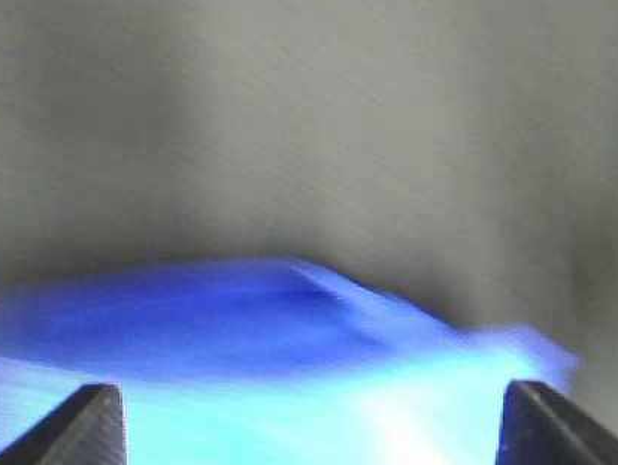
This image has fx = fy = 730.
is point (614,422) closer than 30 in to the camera Yes.
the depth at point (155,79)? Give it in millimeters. The depth is 248 mm.
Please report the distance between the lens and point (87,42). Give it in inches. Depth: 9.4 in.
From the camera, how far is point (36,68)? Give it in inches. The camera is 9.2 in from point (36,68).
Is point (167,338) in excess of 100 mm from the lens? Yes.
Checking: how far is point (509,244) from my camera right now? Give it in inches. I'd estimate 12.2 in.
